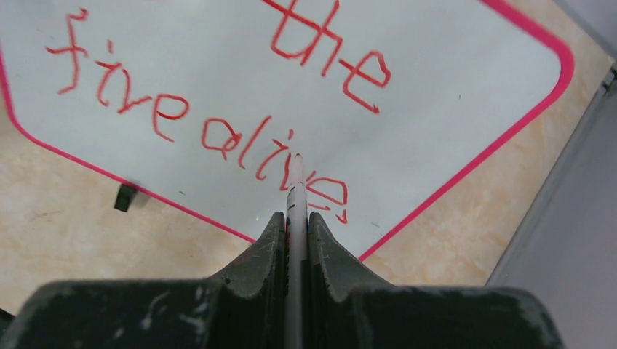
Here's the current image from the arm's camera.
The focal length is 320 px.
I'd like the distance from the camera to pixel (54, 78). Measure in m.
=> 0.241
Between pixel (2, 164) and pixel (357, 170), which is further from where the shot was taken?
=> pixel (2, 164)
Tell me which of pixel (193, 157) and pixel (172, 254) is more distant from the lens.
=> pixel (172, 254)
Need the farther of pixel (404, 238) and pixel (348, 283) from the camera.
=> pixel (404, 238)
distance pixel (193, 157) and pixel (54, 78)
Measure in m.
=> 0.119
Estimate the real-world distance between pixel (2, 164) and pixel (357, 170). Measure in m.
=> 0.348
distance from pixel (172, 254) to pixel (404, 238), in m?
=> 0.273
